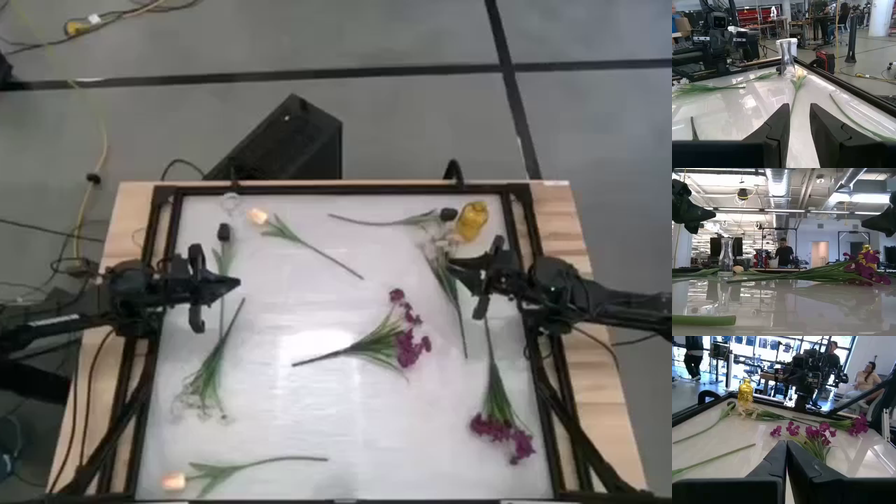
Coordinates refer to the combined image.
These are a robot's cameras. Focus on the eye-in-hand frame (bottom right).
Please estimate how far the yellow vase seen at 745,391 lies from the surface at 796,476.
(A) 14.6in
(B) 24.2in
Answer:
(B)
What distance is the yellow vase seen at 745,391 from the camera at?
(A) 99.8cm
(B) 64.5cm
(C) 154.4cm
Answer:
(B)
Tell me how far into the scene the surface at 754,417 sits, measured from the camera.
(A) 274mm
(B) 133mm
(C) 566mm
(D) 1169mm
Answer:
(C)
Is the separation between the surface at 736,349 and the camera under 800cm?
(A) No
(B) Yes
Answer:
(B)
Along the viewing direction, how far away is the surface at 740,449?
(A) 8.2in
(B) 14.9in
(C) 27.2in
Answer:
(B)
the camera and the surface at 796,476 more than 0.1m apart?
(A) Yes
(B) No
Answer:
(B)
